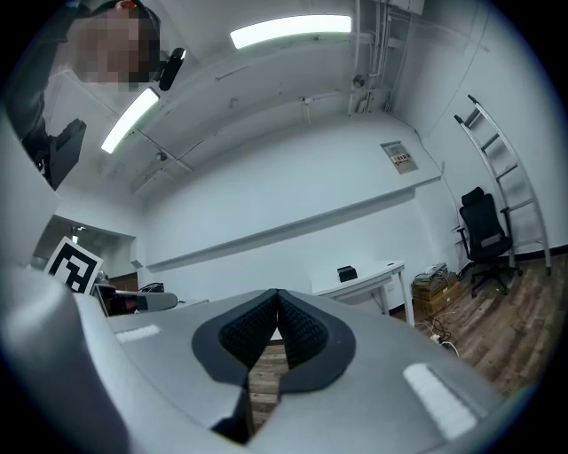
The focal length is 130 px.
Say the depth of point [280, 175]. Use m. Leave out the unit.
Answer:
1.87
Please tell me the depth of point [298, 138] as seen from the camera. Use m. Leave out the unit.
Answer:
1.98
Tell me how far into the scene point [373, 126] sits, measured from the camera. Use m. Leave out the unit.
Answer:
1.74
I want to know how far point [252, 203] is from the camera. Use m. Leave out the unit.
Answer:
1.86
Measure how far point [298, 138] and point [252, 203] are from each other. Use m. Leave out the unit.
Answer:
1.32
